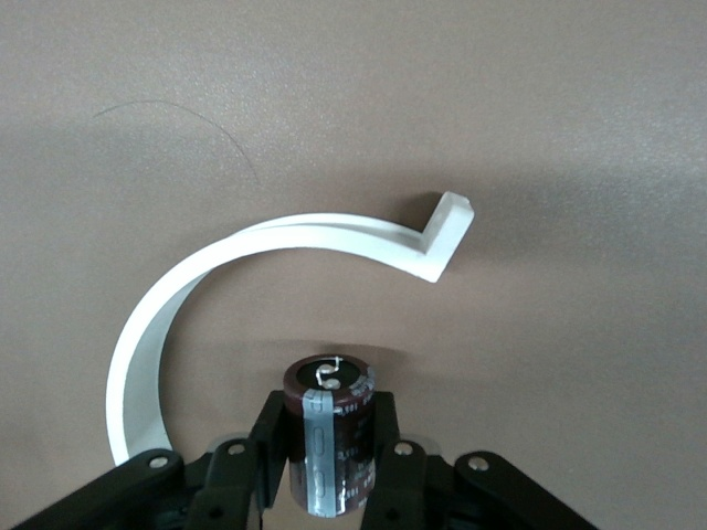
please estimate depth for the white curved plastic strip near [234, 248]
The white curved plastic strip near [234, 248] sits about 13.8 centimetres away.
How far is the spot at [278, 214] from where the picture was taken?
It's 15.9 centimetres away.
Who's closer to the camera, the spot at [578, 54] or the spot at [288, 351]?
The spot at [578, 54], I think.
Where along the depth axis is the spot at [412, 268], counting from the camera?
Roughly 13.4 centimetres.
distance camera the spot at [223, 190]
About 15.9 centimetres.
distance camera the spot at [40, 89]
About 15.5 centimetres.
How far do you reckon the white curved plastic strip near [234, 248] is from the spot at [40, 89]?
Just about 9.8 centimetres.
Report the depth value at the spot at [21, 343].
About 18.1 centimetres from the camera.
